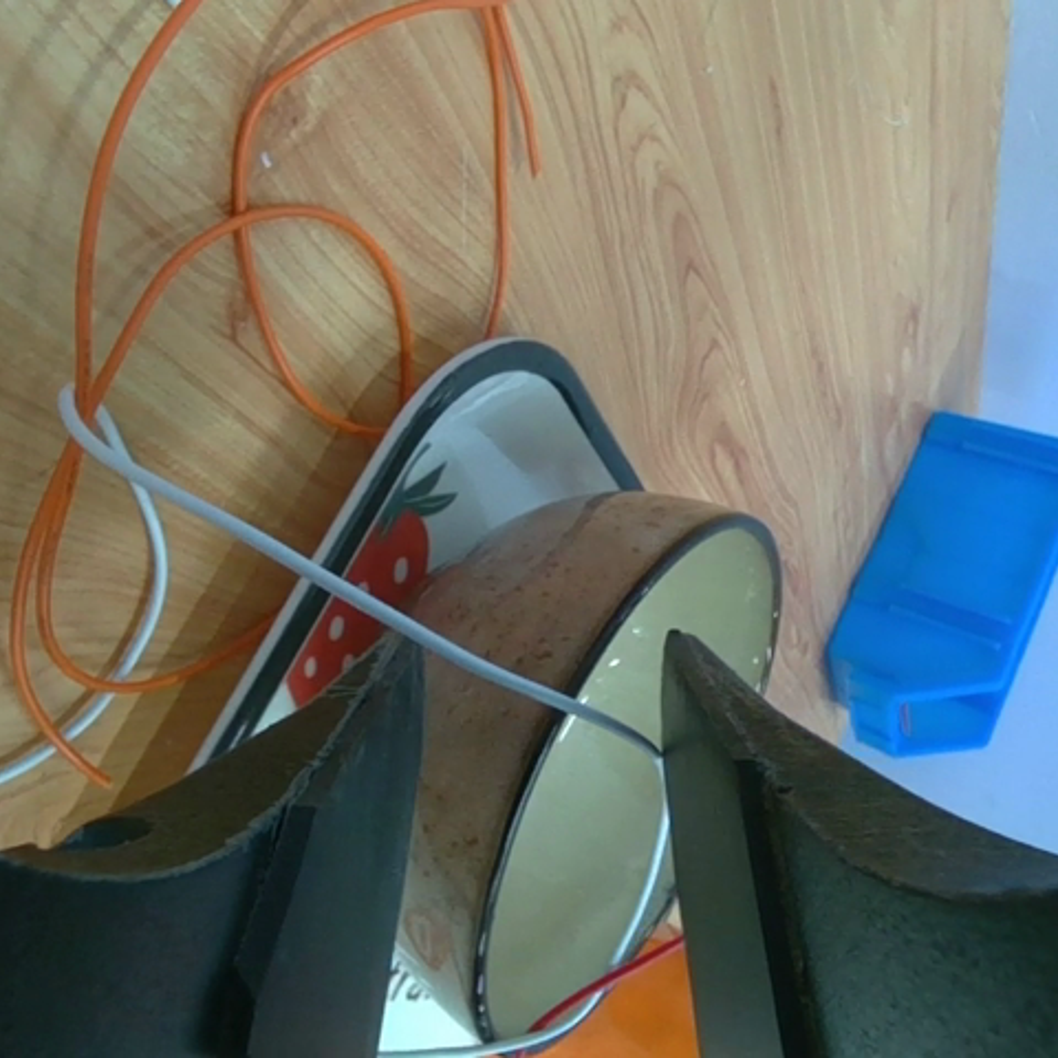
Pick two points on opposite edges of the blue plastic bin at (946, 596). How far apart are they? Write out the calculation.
Real size ≈ 25.1 cm
Edges: (886, 749), (1013, 428)
Size in pixels = sqrt((1013 - 886)^2 + (749 - 428)^2) = 345 px
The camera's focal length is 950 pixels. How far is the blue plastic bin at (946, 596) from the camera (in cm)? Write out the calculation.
Distance = focal length * real size / size in pixels = 950 * 25.1 / 345 = 69.1 cm
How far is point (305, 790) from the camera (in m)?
0.084
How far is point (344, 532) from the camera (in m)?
0.181
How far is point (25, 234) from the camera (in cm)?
13.1
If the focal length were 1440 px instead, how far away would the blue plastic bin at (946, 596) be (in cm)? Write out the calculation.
Distance = focal length * real size / size in pixels = 1440 * 25.1 / 345 = 104.8 cm
